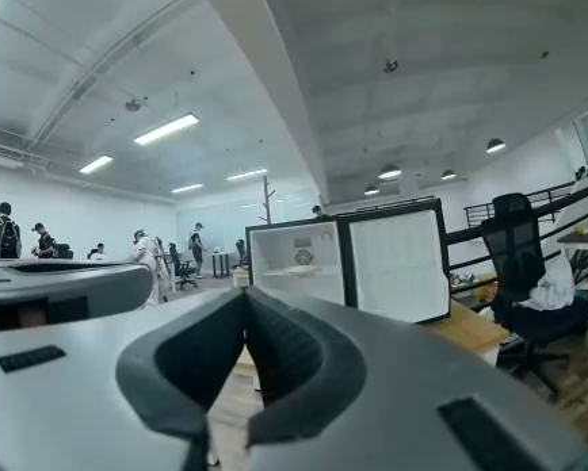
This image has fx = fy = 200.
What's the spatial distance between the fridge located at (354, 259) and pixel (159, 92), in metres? 3.57
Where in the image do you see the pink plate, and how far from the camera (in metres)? Not in view.
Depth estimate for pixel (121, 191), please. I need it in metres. 4.21
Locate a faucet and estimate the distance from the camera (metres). No faucet visible.
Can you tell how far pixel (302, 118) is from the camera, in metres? 1.62
